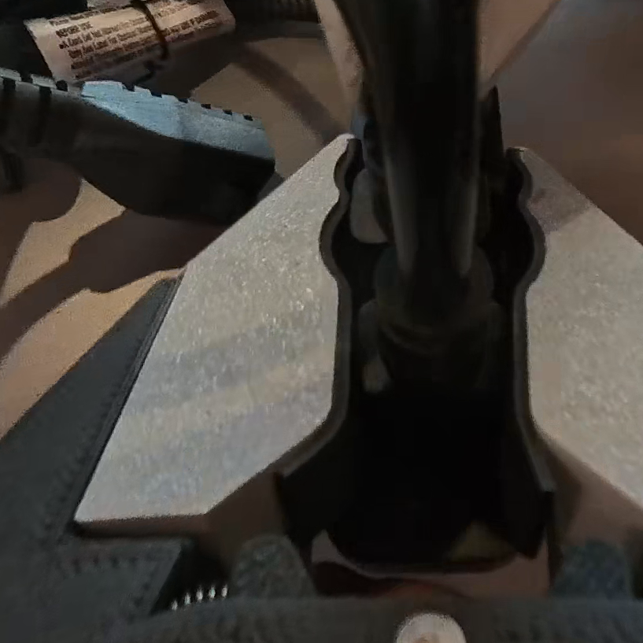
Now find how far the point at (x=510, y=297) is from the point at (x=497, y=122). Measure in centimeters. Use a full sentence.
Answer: The direct distance between the point at (x=497, y=122) and the point at (x=510, y=297) works out to 3.9 cm.
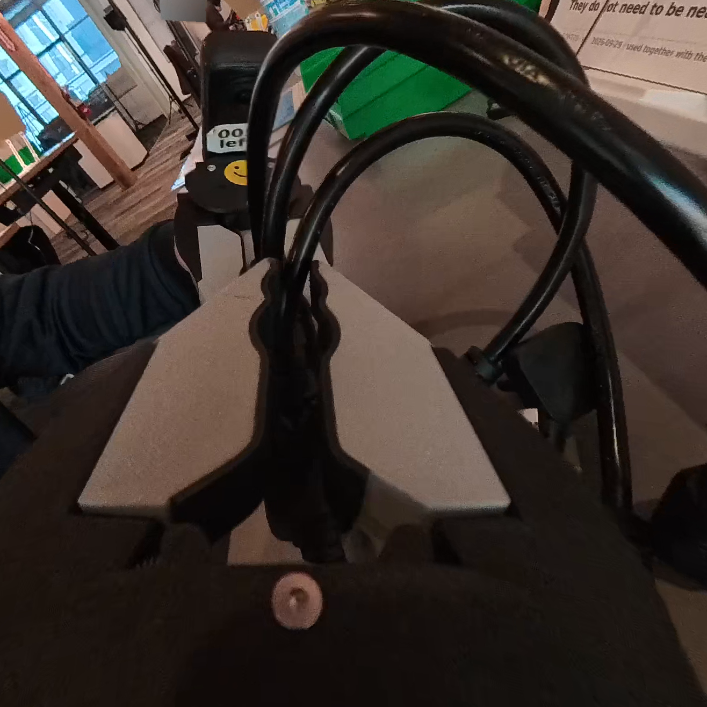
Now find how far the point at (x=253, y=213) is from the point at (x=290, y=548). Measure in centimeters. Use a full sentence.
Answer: The direct distance between the point at (x=290, y=548) and the point at (x=253, y=213) works out to 16.0 cm.
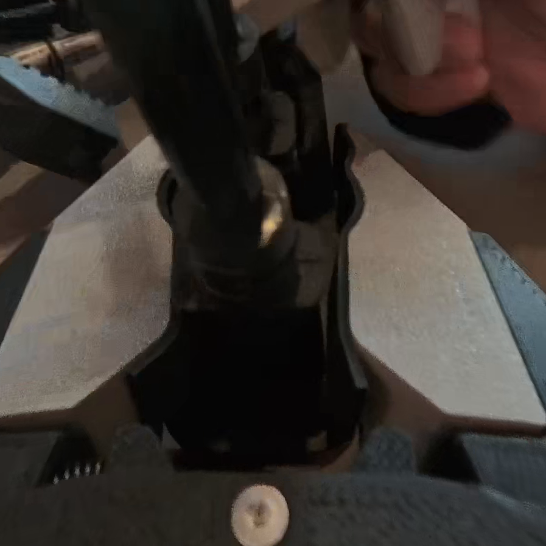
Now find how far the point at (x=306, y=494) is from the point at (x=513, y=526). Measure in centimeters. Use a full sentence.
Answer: The direct distance between the point at (x=513, y=526) and the point at (x=306, y=494) works out to 2.1 cm.
